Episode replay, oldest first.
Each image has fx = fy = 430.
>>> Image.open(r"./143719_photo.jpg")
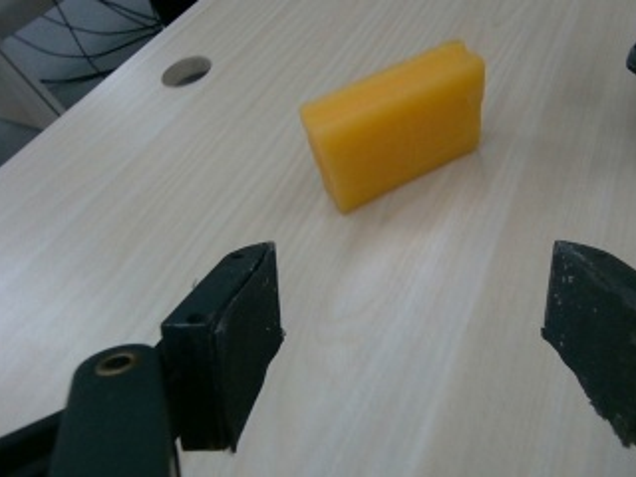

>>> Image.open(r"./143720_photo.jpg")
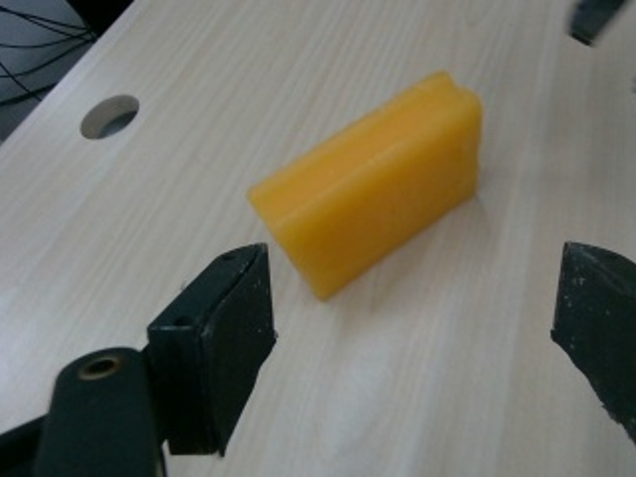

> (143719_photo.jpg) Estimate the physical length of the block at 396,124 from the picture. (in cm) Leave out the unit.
10.8
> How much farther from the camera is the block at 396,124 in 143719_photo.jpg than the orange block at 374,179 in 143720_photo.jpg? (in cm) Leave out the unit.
6.1
